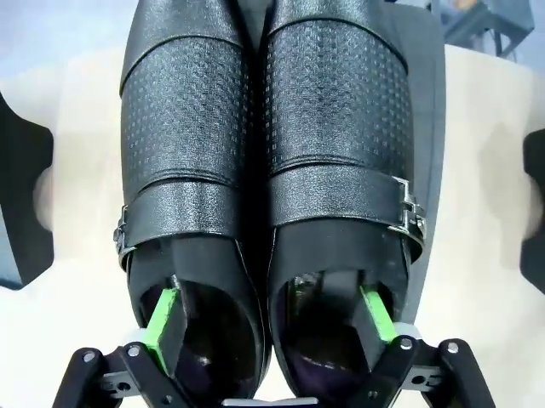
Q: Camera-wise, point (349, 182) or point (380, 382), which is closer?
A: point (380, 382)
Q: Of point (159, 31) and point (77, 342), which lies nearer to the camera?
A: point (159, 31)
Q: What is the distance between the camera and point (427, 140) in m? Digits only.
A: 0.182
Q: Checking: how far is point (283, 189) from my camera right now in m? Digits only.
A: 0.110
Q: How much distance separates the camera from point (333, 247) in m? Digits only.
A: 0.100
